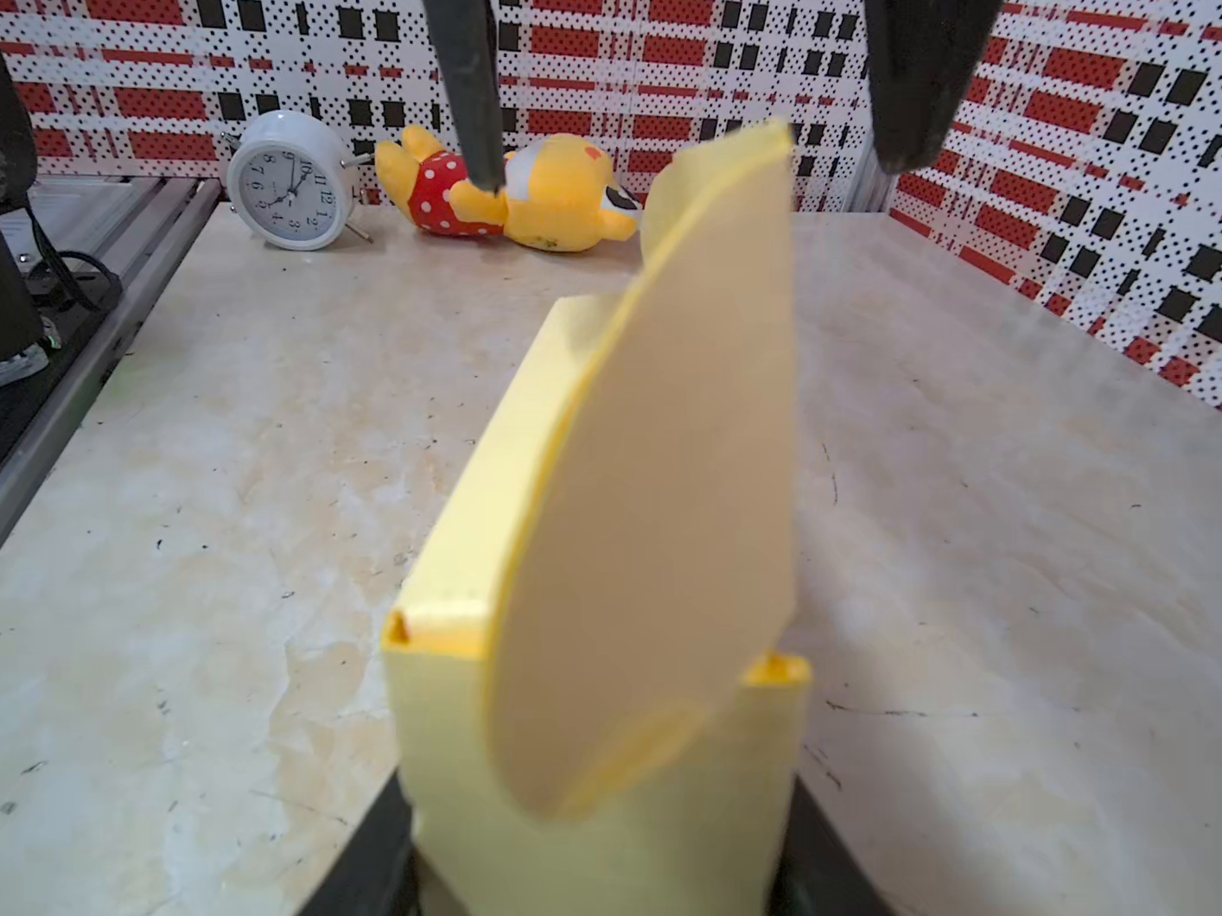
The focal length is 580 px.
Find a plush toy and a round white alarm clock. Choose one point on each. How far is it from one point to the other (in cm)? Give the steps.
Plush toy: pixel (560, 205), depth: about 44.4 cm
Round white alarm clock: pixel (289, 165), depth: about 42.5 cm
Difference in the image plane: about 20.0 cm
Depth difference = 44.4 - 42.5 = 1.9 cm
Straight-line distance = sqrt(difference in the image plane^2 + depth difference^2) = sqrt(20.0^2 + 1.9^2) = 20.1 cm
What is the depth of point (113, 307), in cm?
35.9
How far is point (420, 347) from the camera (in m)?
0.368
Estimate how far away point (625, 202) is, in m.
0.455
